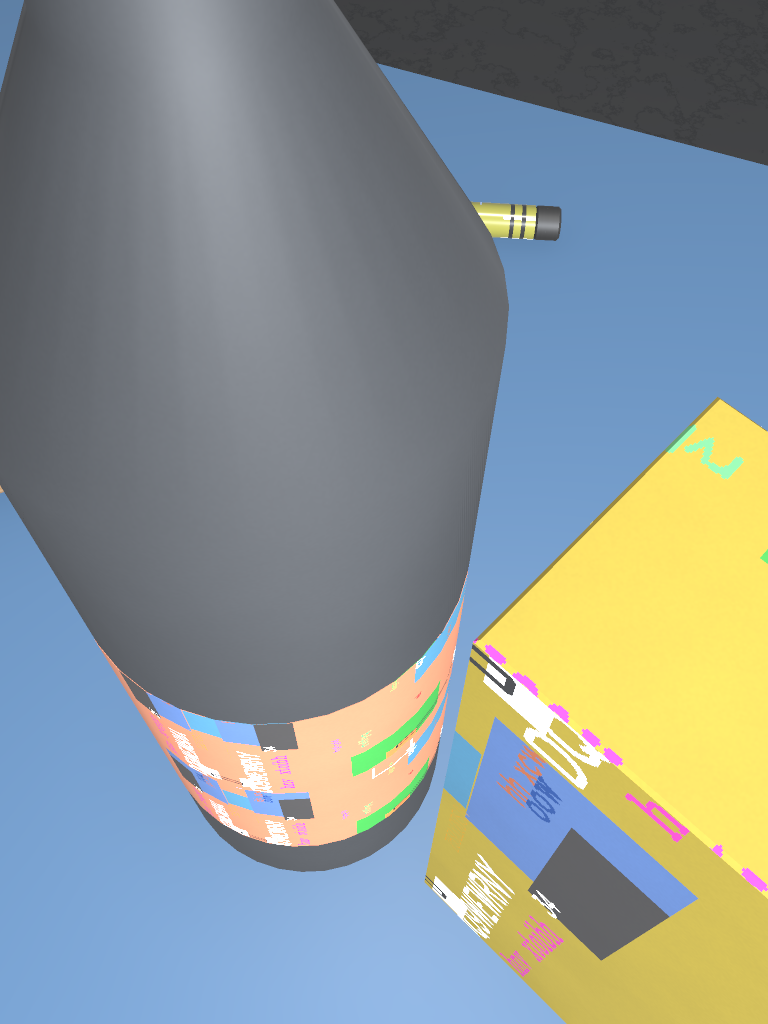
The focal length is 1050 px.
Estimate the distance that separates the surface at x=728, y=293 and the surface at x=528, y=850. Give it in millimetres. Format: JSON
=> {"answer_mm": 322}
What distance is there between the surface at x=392, y=729 and the surface at x=509, y=837 in millimetres? Format: JSON
=> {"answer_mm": 36}
Which of these two is further from the camera: the surface at x=432, y=792, the surface at x=408, y=770? Format: JSON
=> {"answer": "surface at x=432, y=792"}
From where this photo was taken, how far away is the surface at x=528, y=850 in millimetres? Format: JSON
=> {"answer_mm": 222}
What is the depth value of the surface at x=728, y=293 in millimetres? Format: JSON
=> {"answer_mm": 468}
Out of the surface at x=623, y=748 and the surface at x=509, y=837, which one is the farther away? Format: JSON
=> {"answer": "surface at x=509, y=837"}
